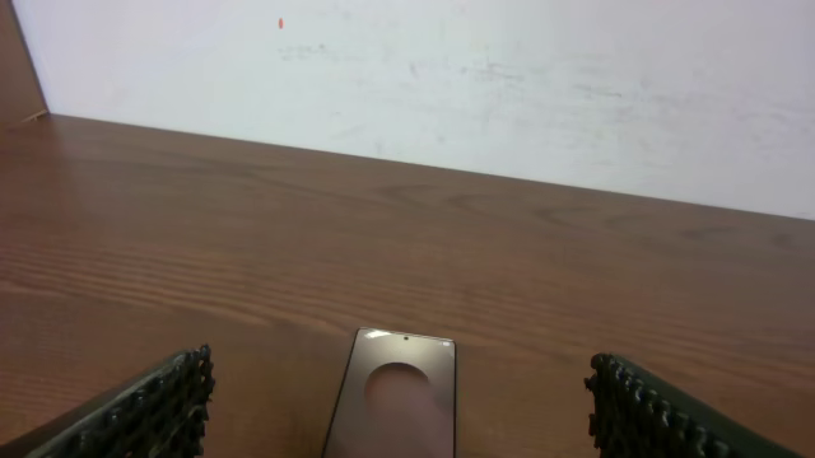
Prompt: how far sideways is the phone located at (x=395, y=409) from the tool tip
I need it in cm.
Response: 0.9 cm left, more or less.

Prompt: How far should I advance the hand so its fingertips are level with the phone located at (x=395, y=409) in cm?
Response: Something like 12.0 cm.

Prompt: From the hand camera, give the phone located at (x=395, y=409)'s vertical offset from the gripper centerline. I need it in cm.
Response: 15.2 cm down relative to the gripper axis.

